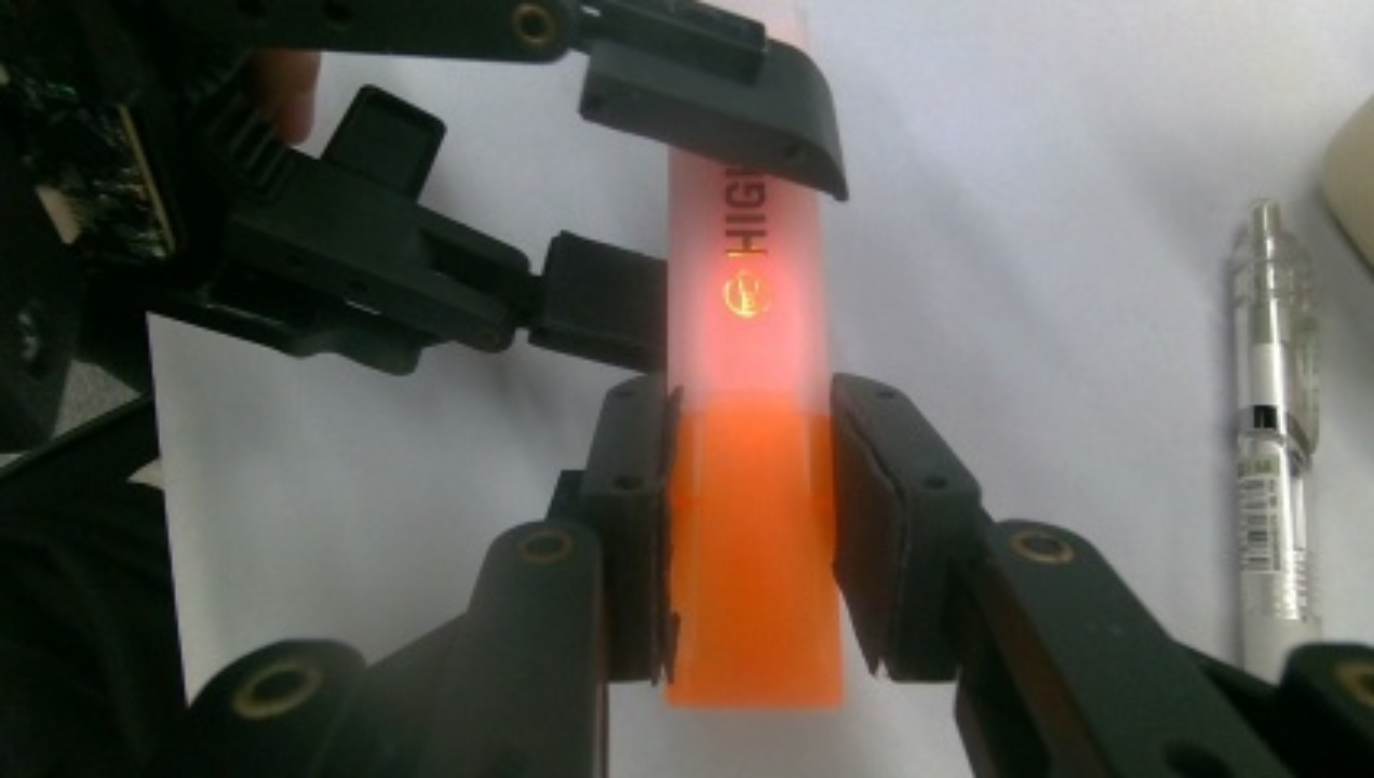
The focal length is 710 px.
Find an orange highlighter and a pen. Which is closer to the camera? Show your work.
Orange highlighter: at (750, 578), depth ≈ 7.8 cm
Pen: at (1271, 264), depth ≈ 15.7 cm
Comparison: 7.8 < 15.7
Closer: orange highlighter
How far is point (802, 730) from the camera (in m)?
0.14
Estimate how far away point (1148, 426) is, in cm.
15.7
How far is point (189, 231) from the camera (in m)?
0.11
